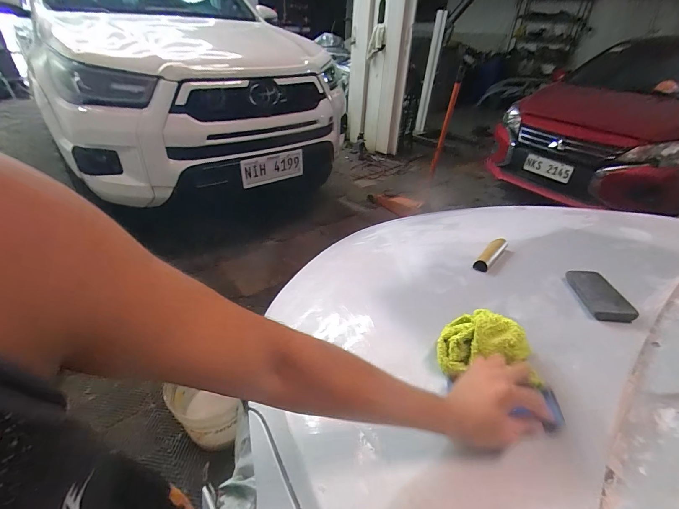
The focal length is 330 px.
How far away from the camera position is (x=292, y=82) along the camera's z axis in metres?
1.59

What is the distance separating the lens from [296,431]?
500 millimetres

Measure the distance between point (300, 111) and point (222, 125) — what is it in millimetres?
434

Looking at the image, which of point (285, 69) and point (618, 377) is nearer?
point (618, 377)

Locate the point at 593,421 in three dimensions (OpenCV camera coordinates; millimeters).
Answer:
(343, 226, 440)

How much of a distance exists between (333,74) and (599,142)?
1.56 meters

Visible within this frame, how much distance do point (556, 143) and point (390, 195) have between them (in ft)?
3.80

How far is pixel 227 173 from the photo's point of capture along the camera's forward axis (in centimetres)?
168.2

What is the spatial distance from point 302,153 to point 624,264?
1.59 m

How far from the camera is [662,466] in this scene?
1.317ft

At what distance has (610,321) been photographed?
56.9cm

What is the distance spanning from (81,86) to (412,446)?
5.488 feet

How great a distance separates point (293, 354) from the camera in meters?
0.32

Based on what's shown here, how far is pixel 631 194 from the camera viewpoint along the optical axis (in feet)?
6.56

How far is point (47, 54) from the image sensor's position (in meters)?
1.31

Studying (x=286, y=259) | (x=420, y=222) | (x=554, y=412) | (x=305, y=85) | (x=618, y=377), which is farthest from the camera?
(x=286, y=259)

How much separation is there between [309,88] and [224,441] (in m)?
1.65

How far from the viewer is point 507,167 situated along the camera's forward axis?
96.61 inches

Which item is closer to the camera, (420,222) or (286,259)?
(420,222)

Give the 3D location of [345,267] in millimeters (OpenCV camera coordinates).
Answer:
(17, 37, 922)

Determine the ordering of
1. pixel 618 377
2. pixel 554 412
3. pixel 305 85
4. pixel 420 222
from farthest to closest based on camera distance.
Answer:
pixel 305 85 → pixel 420 222 → pixel 618 377 → pixel 554 412

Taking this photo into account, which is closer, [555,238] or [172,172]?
[555,238]

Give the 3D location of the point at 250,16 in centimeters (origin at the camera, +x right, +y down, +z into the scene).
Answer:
(-52.7, -140.8, 192.8)
